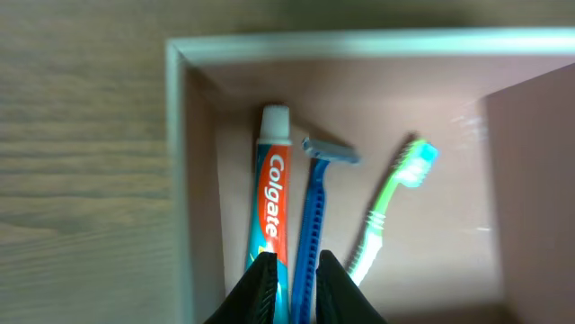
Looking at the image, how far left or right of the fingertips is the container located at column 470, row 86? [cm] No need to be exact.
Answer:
The left-right offset of the container located at column 470, row 86 with respect to the end effector is 12 cm right.
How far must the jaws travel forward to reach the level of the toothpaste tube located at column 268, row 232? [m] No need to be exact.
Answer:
The along-axis distance from the fingertips to the toothpaste tube located at column 268, row 232 works out to 0.06 m.
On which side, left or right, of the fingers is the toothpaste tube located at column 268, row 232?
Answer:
In this image, the toothpaste tube located at column 268, row 232 sits on the gripper's left.
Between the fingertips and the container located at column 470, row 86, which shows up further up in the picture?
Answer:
In the picture, the container located at column 470, row 86 appears further up.
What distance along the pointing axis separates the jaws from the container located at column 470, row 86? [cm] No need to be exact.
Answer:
Looking down the gripper's axis, the fingertips are behind the container located at column 470, row 86 by 12 cm.
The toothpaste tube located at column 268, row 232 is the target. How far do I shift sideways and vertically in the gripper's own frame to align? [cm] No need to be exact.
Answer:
To line the gripper up with the toothpaste tube located at column 268, row 232 in its own frame, it should move 1 cm left and 4 cm down.
